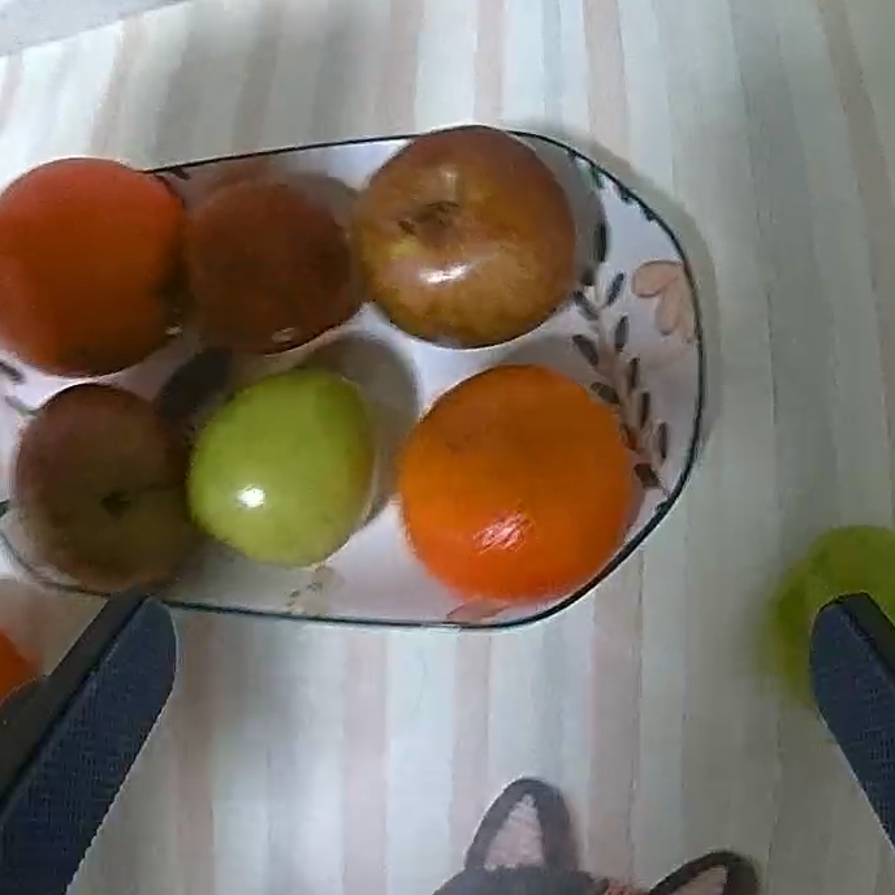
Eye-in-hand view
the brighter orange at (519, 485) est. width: 6 cm.
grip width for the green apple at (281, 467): 5 cm.
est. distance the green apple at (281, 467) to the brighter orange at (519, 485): 7 cm.
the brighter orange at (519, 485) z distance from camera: 20 cm.
